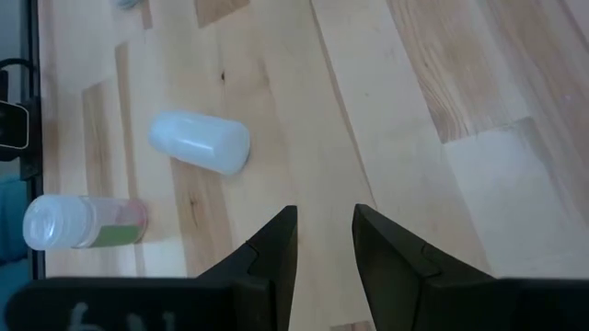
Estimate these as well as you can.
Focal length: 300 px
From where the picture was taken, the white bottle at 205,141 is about 7.1 inches away.
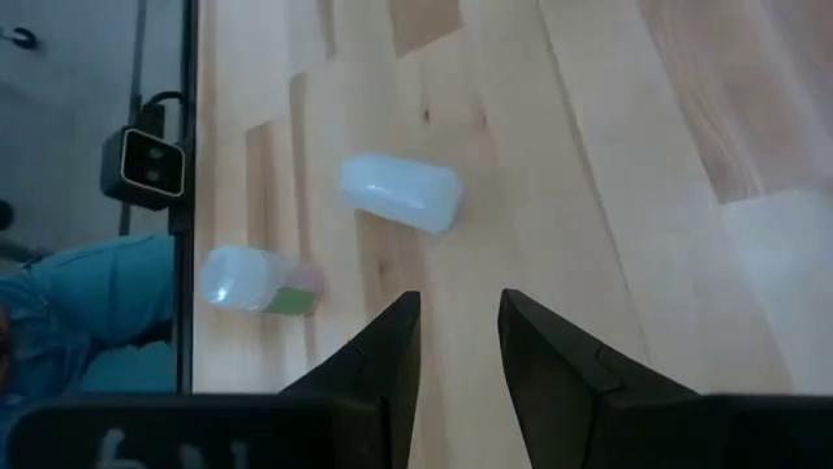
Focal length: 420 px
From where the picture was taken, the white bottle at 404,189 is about 8.3 inches away.
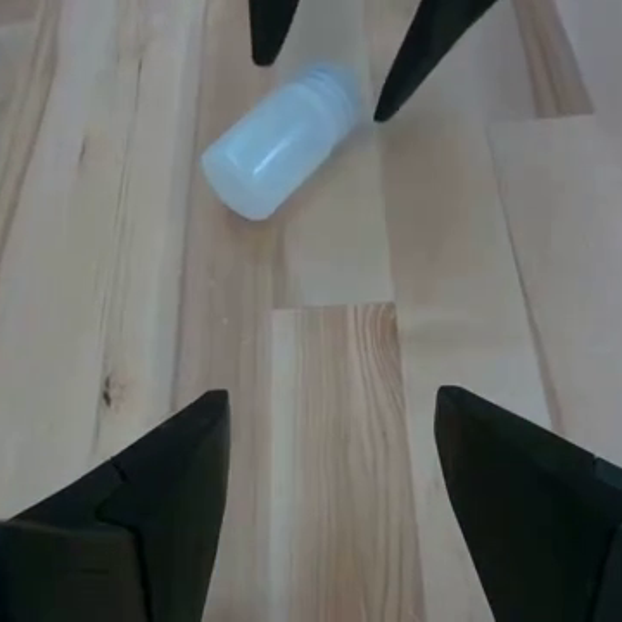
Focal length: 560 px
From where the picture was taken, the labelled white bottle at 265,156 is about 7.9 inches away.
